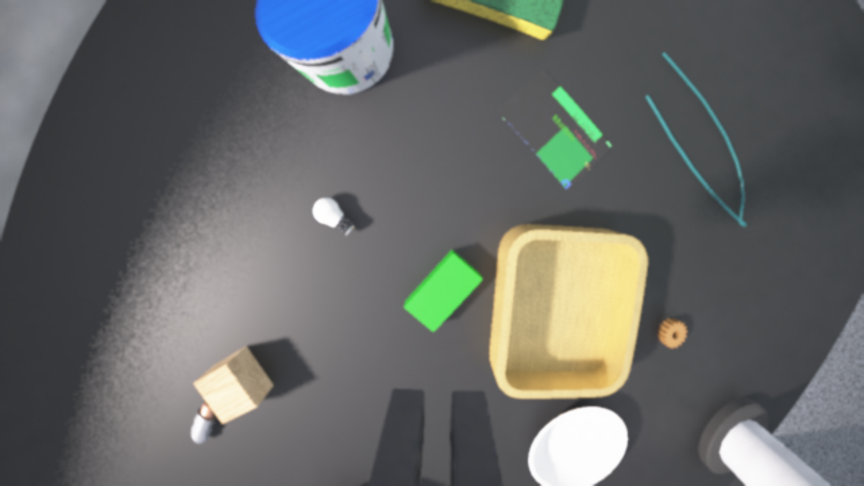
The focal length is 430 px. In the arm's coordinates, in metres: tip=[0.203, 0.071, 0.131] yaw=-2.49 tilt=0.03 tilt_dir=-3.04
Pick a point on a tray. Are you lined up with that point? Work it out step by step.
Tray: at (566, 311)
Going straight down, the gripper lands at: (434, 289)
Offset right in the image ≈ 0.111 m
Offset up in the image ≈ -0.022 m
Image right, in the arm's axes = (cos(yaw), sin(yaw)) = (cos(-2.49), sin(-2.49)) = (-0.795, -0.606)
Image up, in the arm's axes = (-sin(yaw), cos(yaw)) = (0.606, -0.795)
Move = offset right × image right + offset up × image up = 0.111 × (-0.795, -0.606) + (-0.022) × (0.606, -0.795) = (-0.102, -0.050) m
Goal = tip + move = (0.203, 0.071) + (-0.102, -0.050) = (0.101, 0.021) m
Distance to move = √((-0.102)² + (-0.050)²) = 0.114 m
Lined up (within 0.02 m)? 0.114 ≥ 0.02, so no
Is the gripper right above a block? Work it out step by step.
Block: at (443, 290)
Going straight down, the gripper lands at: (434, 289)
Offset right in the image ≈ 0.007 m
Offset up in the image ≈ -0.002 m
Image right, in the arm's axes = (cos(yaw), sin(yaw)) = (cos(-2.49), sin(-2.49)) = (-0.795, -0.606)
Image up, in the arm's axes = (-sin(yaw), cos(yaw)) = (0.606, -0.795)
Move = offset right × image right + offset up × image up = 0.007 × (-0.795, -0.606) + (-0.002) × (0.606, -0.795) = (-0.007, -0.003) m
Goal = tip + move = (0.203, 0.071) + (-0.007, -0.003) = (0.196, 0.068) m
Distance to move = √((-0.007)² + (-0.003)²) = 0.008 m
Lined up (within 0.02 m)? 0.008 < 0.02, so yes
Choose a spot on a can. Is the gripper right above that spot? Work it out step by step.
Can: at (330, 39)
Going straight down, the gripper lands at: (434, 289)
Offset right in the image ≈ -0.062 m
Offset up in the image ≈ 0.160 m
Image right, in the arm's axes = (cos(yaw), sin(yaw)) = (cos(-2.49), sin(-2.49)) = (-0.795, -0.606)
Image up, in the arm's axes = (-sin(yaw), cos(yaw)) = (0.606, -0.795)
Move = offset right × image right + offset up × image up = -0.062 × (-0.795, -0.606) + 0.160 × (0.606, -0.795) = (0.146, -0.090) m
Goal = tip + move = (0.203, 0.071) + (0.146, -0.090) = (0.349, -0.019) m
Distance to move = √(0.146² + (-0.090)²) = 0.172 m
Lined up (within 0.02 m)? 0.172 ≥ 0.02, so no
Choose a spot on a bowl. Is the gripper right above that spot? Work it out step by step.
Bowl: at (578, 448)
Going straight down, the gripper lands at: (434, 289)
Offset right in the image ≈ 0.142 m
Offset up in the image ≈ -0.163 m
Image right, in the arm's axes = (cos(yaw), sin(yaw)) = (cos(-2.49), sin(-2.49)) = (-0.795, -0.606)
Image up, in the arm's axes = (-sin(yaw), cos(yaw)) = (0.606, -0.795)
Move = offset right × image right + offset up × image up = 0.142 × (-0.795, -0.606) + (-0.163) × (0.606, -0.795) = (-0.212, 0.044) m
Goal = tip + move = (0.203, 0.071) + (-0.212, 0.044) = (-0.009, 0.115) m
Distance to move = √((-0.212)² + 0.044²) = 0.217 m
Lined up (within 0.02 m)? 0.217 ≥ 0.02, so no
